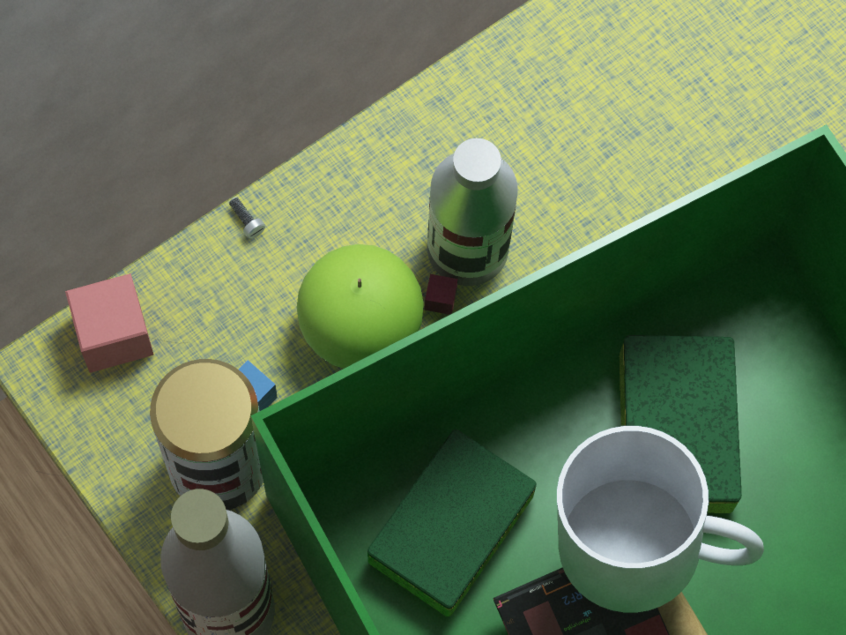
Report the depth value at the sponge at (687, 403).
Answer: Roughly 1.32 meters.
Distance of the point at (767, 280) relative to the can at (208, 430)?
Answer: Roughly 0.42 meters.
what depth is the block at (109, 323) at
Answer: Roughly 1.33 meters.
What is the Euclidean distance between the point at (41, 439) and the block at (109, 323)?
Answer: Roughly 0.09 meters.
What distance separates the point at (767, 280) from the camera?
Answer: Roughly 1.39 meters.
